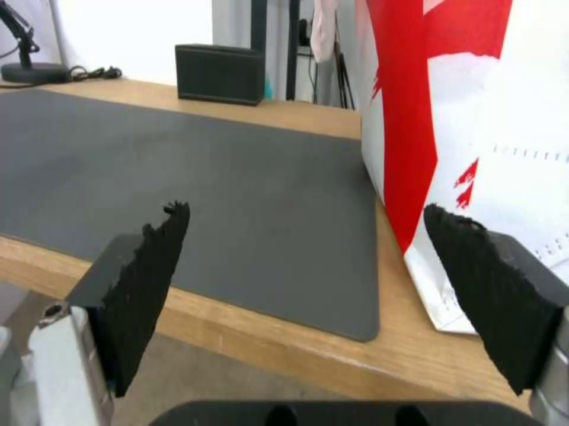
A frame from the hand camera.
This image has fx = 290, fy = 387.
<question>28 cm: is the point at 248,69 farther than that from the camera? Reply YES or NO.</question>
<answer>YES</answer>
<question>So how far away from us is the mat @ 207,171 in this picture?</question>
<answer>about 40 cm</answer>
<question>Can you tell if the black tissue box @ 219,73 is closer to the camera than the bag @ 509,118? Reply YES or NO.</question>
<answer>NO</answer>
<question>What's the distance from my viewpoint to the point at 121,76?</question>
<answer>about 94 cm</answer>
